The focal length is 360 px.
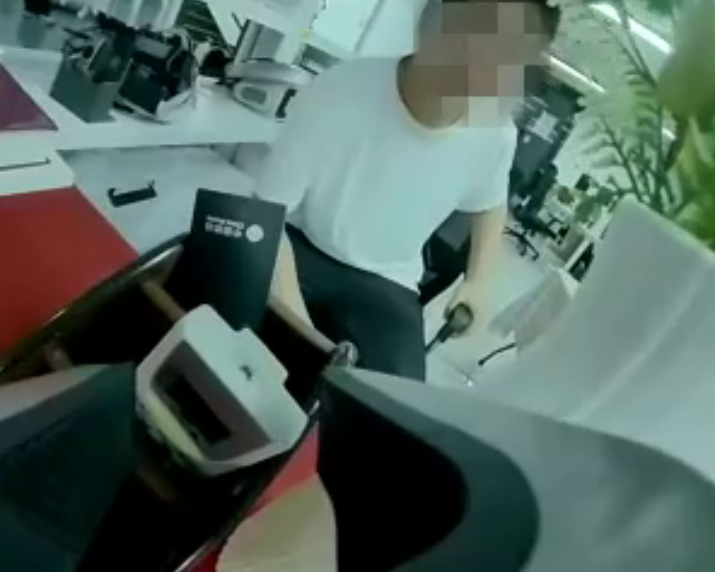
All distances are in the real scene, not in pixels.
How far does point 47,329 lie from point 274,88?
150.2 centimetres

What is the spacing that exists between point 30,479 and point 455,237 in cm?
118.2

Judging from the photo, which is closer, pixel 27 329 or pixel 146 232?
pixel 27 329

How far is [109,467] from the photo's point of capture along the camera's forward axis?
0.256 feet

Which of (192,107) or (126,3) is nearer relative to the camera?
(192,107)

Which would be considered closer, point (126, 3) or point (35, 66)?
point (35, 66)

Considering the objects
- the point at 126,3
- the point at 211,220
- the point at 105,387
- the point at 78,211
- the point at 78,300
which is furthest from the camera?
the point at 126,3

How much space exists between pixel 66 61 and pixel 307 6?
4.871 feet

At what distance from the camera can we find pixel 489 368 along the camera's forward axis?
2184mm

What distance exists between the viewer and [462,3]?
43.0 centimetres

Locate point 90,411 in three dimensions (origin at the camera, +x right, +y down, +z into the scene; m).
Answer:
(-0.054, 0.031, 0.066)

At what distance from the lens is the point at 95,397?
6.7cm

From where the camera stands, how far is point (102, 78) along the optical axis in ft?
1.831

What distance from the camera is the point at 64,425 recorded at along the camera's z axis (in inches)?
2.20

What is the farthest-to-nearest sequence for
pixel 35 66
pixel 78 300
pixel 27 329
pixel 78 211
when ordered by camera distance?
pixel 35 66
pixel 78 211
pixel 27 329
pixel 78 300

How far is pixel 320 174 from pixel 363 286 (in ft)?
0.946

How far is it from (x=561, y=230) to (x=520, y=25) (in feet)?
15.393

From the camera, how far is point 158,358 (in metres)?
0.115

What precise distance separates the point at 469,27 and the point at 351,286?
0.565 m

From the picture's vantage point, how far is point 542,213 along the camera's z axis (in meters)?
4.532

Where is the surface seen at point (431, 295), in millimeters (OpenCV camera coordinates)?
(231, 33, 1218)

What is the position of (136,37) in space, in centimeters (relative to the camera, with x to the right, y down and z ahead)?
(-66.0, -77.5, 82.5)

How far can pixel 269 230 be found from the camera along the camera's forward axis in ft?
0.535
